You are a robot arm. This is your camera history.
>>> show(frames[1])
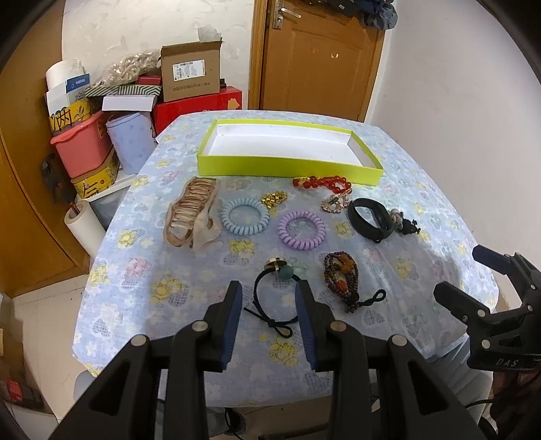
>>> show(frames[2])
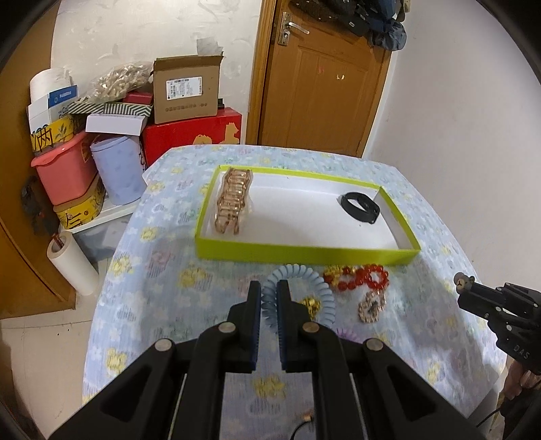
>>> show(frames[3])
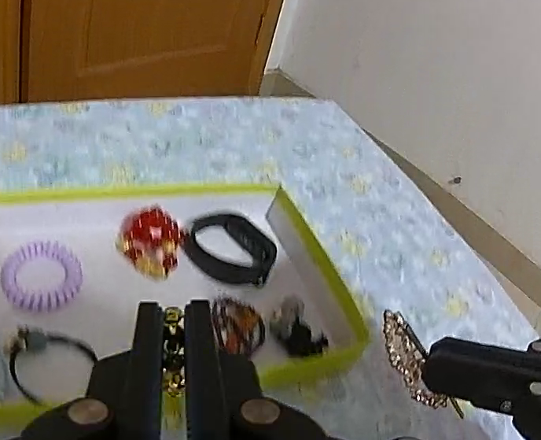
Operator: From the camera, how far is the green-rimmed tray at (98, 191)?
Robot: around 319 mm
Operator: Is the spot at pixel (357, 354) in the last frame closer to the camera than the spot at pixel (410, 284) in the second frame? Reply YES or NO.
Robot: NO
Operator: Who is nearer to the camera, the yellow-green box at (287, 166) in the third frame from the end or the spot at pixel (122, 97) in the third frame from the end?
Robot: the yellow-green box at (287, 166) in the third frame from the end
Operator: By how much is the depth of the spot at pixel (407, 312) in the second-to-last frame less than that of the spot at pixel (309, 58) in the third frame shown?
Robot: 1379 mm
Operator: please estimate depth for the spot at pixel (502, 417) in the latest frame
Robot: around 316 mm
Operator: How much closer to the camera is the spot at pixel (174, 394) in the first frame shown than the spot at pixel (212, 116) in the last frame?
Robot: 454 mm
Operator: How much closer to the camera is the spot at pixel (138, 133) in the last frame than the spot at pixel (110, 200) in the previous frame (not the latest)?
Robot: 214 mm
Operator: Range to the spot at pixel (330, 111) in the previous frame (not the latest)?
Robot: around 1025 mm
